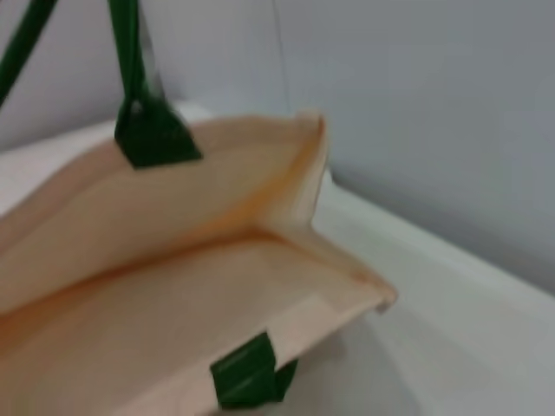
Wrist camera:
- What's the depth of the spot at [337, 77] in this frame in inches? No need to be exact. Don't use digits.
- twenty-two inches
- I'd like to know which is nearer the camera: the spot at [483, 359] or the spot at [408, 57].
- the spot at [483, 359]
- What distance separates the spot at [501, 108] from the camera in inches? No need to be exact. Don't use digits.
- sixteen inches
- I need to know which of the spot at [542, 373] and the spot at [407, 243] is farther from the camera.
- the spot at [407, 243]
- i need the depth for the spot at [466, 384]
(Unit: inches) No need to be exact. Don't use digits.
- thirteen inches
